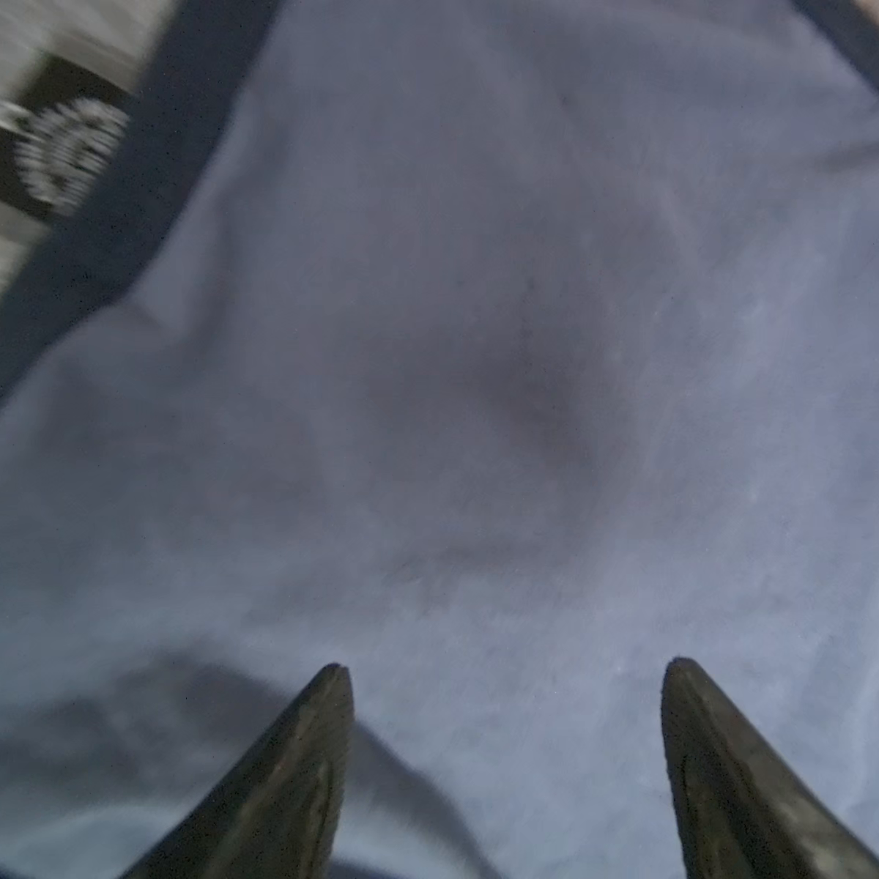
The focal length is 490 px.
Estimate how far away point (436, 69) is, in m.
0.118
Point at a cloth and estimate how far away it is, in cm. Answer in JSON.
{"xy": [532, 352], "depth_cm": 13.2}
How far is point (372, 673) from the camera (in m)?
0.131
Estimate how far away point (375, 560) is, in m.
0.128
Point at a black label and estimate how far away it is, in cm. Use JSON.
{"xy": [53, 135], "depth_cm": 10.3}
